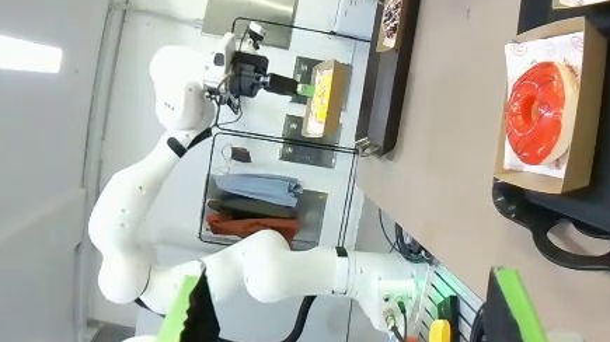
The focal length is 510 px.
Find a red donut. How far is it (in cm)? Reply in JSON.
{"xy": [540, 114], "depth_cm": 40.5}
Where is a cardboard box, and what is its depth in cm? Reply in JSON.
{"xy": [578, 171], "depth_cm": 37.4}
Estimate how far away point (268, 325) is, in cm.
423.4
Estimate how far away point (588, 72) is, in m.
0.369
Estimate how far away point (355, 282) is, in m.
1.095
